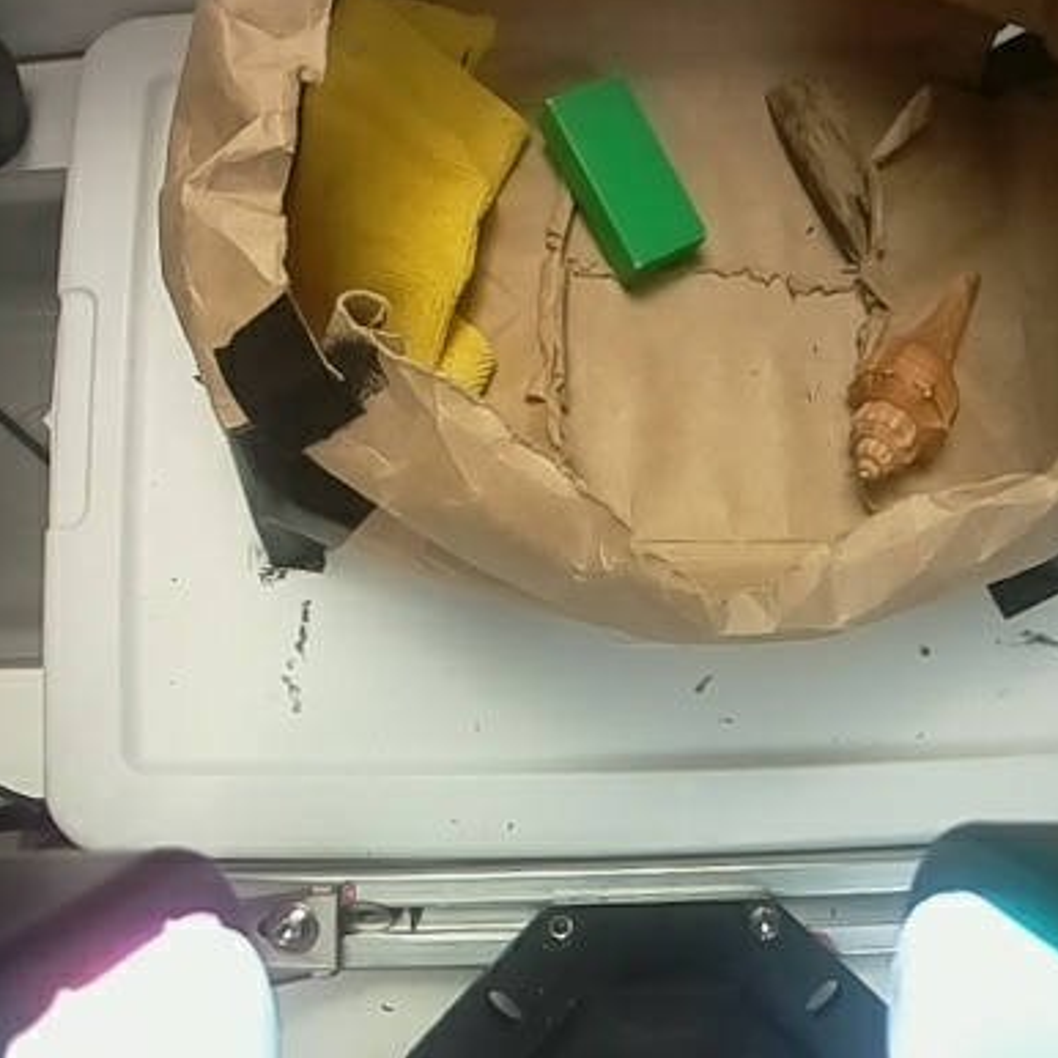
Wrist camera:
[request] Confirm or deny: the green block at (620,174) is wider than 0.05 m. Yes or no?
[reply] No
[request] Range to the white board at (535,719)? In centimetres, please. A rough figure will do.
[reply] Roughly 28 cm
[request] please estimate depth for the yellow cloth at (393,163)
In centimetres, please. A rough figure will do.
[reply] Roughly 27 cm
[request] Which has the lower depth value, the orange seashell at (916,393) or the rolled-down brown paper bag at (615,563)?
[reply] The rolled-down brown paper bag
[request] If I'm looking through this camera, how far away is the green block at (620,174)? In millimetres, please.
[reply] Roughly 278 mm
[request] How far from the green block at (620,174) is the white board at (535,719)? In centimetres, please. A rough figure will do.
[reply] Roughly 17 cm
